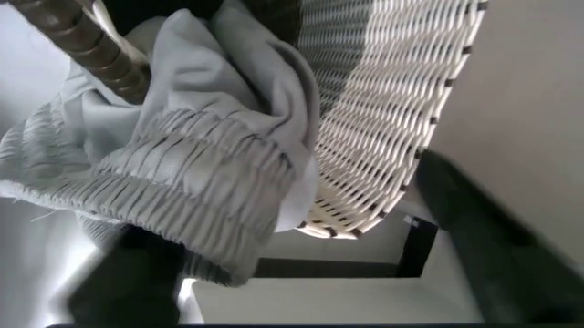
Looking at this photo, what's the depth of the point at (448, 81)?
Estimated at 250 millimeters.
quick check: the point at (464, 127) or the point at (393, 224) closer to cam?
The point at (464, 127), by the look of it.
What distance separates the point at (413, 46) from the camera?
Somewhere near 286 millimeters.
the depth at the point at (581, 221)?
Close to 566 millimeters.
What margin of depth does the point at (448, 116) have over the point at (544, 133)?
The point at (448, 116) sits 145 millimeters further back.
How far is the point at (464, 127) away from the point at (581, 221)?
I'd say 298 millimeters.
